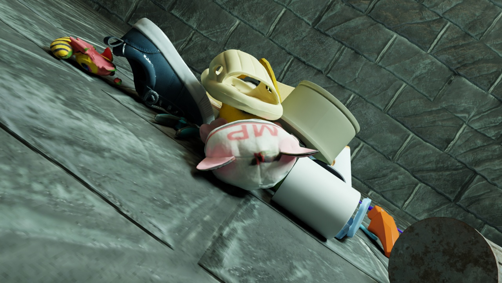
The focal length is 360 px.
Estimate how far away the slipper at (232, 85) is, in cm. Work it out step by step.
Opposite edges: (200, 76), (281, 102)
Real size parallel to the image plane ≈ 13.5 cm
Size in the image = √((281 − 200)² + (102 − 76)²) = 85 px
Distance from the camera = focal length × real size ÷ size in the image = 360 × 13.5 ÷ 85 = 57.2 cm
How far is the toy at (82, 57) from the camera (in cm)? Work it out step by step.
Opposite edges: (50, 45), (115, 65)
Real size parallel to the image plane ≈ 10.2 cm
Size in the image = √((115 − 50)² + (65 − 45)²) = 68 px
Distance from the camera = focal length × real size ÷ size in the image = 360 × 10.2 ÷ 68 = 54.0 cm
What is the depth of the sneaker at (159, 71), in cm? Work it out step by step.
Opposite edges: (136, 21), (209, 123)
Real size parallel to the image plane ≈ 20.8 cm
Size in the image = √((209 − 136)² + (123 − 21)²) = 125 px
Distance from the camera = focal length × real size ÷ size in the image = 360 × 20.8 ÷ 125 = 59.9 cm
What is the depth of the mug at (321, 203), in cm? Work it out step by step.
Opposite edges: (286, 176), (348, 220)
Real size parallel to the image plane ≈ 10.9 cm
Size in the image = √((348 − 286)² + (220 − 176)²) = 76 px
Distance from the camera = focal length × real size ÷ size in the image = 360 × 10.9 ÷ 76 = 51.6 cm
